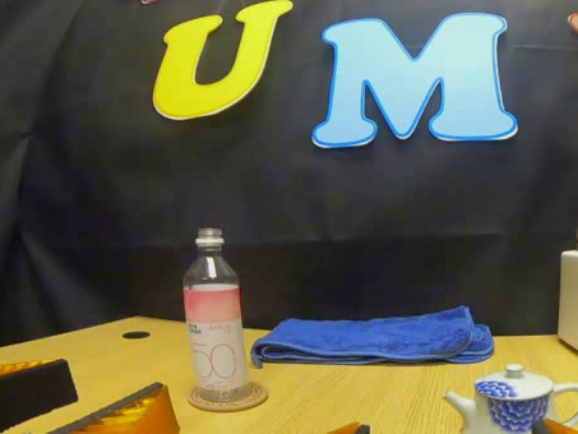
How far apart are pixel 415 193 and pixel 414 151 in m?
0.08

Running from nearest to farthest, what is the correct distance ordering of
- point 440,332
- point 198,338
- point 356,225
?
point 198,338 → point 440,332 → point 356,225

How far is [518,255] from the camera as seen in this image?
1.891 ft

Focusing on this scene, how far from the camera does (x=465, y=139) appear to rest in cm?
62.3

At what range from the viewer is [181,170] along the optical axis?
2.616ft

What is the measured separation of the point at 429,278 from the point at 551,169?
0.30 m

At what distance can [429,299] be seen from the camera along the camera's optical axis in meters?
0.63

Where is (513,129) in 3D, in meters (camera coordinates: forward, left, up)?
(0.597, -0.363, 0.177)

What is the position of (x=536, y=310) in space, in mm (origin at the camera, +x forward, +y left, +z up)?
(558, -395, -175)

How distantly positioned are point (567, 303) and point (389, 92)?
49.6cm

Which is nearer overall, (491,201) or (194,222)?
(491,201)

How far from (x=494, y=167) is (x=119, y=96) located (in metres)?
0.84

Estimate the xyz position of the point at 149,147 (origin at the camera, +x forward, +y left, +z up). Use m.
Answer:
(0.829, 0.307, 0.165)

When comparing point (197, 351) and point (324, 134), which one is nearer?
point (197, 351)

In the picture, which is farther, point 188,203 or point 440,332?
point 188,203

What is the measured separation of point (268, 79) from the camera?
0.76 meters

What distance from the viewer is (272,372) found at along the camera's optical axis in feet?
1.68

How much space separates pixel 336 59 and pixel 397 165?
0.27 metres

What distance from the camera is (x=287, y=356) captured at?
0.55 meters

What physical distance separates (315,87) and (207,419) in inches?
24.39

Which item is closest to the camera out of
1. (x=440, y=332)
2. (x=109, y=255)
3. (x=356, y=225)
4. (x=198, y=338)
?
(x=198, y=338)

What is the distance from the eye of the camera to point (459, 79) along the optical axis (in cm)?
63.7

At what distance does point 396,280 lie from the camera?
64.7 cm
